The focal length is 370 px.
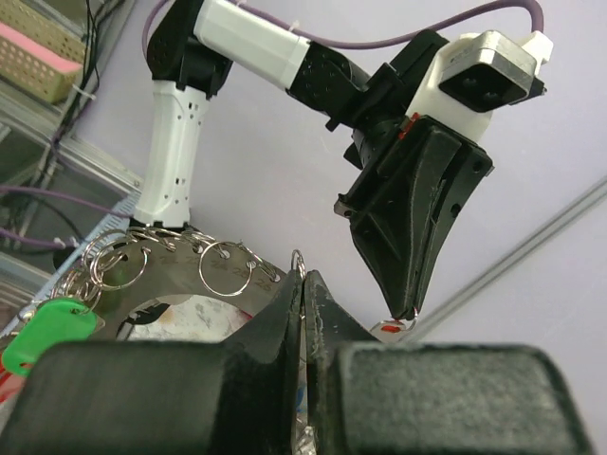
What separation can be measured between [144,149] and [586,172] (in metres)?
0.99

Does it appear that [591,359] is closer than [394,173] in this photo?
No

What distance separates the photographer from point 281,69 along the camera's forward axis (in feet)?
1.21

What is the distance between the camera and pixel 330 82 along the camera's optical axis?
341 mm

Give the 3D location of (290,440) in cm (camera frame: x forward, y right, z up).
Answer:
(7.5, -0.3, -4.3)

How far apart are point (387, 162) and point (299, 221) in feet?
2.13

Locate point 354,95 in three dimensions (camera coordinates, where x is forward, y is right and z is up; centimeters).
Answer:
(33.2, 4.2, 12.2)

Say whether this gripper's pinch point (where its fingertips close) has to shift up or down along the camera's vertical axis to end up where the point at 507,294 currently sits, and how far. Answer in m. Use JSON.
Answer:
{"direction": "down", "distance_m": 0.139}

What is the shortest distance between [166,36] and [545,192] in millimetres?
857

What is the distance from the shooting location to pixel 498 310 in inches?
36.33

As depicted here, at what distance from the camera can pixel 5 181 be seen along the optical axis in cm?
60.5

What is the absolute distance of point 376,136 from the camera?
30.9 cm

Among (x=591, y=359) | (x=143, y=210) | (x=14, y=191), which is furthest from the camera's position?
(x=591, y=359)

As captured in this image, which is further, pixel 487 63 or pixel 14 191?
pixel 14 191

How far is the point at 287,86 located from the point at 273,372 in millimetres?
361

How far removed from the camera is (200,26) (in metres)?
0.41

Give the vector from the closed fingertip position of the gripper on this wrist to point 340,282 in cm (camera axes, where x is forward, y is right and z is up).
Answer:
(85.1, 9.2, -11.9)

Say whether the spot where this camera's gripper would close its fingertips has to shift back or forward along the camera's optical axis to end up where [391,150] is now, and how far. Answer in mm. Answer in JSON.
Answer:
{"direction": "forward", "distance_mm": 104}

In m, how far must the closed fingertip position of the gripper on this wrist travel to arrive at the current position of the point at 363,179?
0.14

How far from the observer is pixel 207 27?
40.7 centimetres

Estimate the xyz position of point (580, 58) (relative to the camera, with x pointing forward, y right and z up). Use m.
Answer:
(0.712, 0.532, 0.337)

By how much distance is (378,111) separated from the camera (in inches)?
13.05

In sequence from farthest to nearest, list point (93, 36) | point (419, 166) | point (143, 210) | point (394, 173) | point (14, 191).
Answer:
point (93, 36)
point (14, 191)
point (143, 210)
point (394, 173)
point (419, 166)

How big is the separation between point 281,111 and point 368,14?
240mm

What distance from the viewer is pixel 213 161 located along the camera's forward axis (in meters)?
0.82

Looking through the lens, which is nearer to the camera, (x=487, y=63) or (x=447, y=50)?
(x=487, y=63)

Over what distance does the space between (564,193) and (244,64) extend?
2.718 feet
